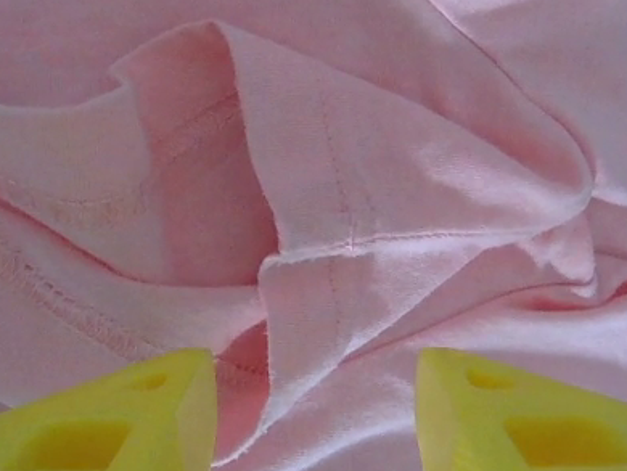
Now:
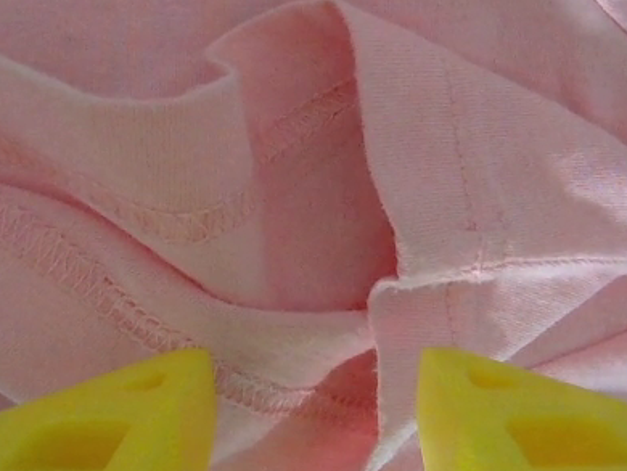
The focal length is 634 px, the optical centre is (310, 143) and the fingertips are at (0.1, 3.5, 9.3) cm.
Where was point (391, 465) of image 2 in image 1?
[292, 422]
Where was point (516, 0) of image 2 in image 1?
[377, 18]
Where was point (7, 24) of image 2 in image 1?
out of view
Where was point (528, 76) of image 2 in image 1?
[389, 81]
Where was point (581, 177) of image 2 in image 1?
[437, 164]
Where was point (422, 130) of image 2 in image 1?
[297, 128]
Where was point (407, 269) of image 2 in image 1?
[286, 245]
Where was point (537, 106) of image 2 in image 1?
[398, 106]
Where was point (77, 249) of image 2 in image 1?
[0, 241]
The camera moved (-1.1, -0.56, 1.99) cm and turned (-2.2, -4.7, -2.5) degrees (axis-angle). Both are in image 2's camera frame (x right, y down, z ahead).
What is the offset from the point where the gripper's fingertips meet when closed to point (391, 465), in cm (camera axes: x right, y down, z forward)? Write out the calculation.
Same point in image 1: (292, 422)
Lens distortion: small
Corrected for the turn = (292, 422) rotated by (2.2, 4.7, 2.5) degrees = (332, 394)
Disparity in y = 394 − 465 = -71 px
Pixels from centre = 394 − 143 = 251 px
Depth = (focal length × move down − pixels from centre × move ahead) / disparity = (634 × (-0.56) − 251 × 1.99) / (-71) = (-355.04 − 499.49) / (-71) = -854.53 / (-71) = 12.0 cm
Right of the camera = (x − centre x) × depth / focal length = (391 − 310) × 12.0 / 634 = 1.5 cm
Down from the camera = (y − centre y) × depth / focal length = (465 − 143) × 12.0 / 634 = 6.1 cm
Offset = (right, down, depth) − fingertips = (1.5, 6.1, 12.0) − (0.1, 3.5, 9.3) = (1.4, 2.6, 2.7) cm
Between the fingers? no
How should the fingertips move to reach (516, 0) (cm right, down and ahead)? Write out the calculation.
Same point in image 1: (377, 18)
Lens distortion: small
Corrected for the turn = (377, 18) rotated by (2.2, 4.7, 2.5) degrees = (437, -5)
Disparity in x = 437 − 516 = -79 px
Pixels from centre = 437 − 310 = 127 px
Depth = (focal length × move right − pixels from centre × move ahead) / disparity = (634 × (-1.1) − 127 × 1.99) / (-79) = (-697.4 − 252.73) / (-79) = -950.13 / (-79) = 12.0 cm
Right of the camera = (x − centre x) × depth / focal length = (516 − 310) × 12.0 / 634 = 3.9 cm
Down from the camera = (y − centre y) × depth / focal length = (0 − 143) × 12.0 / 634 = -2.7 cm
Offset = (right, down, depth) − fingertips = (3.9, -2.7, 12.0) − (0.1, 3.5, 9.3) = (3.8, -6.2, 2.7) cm
Between the fingers? no
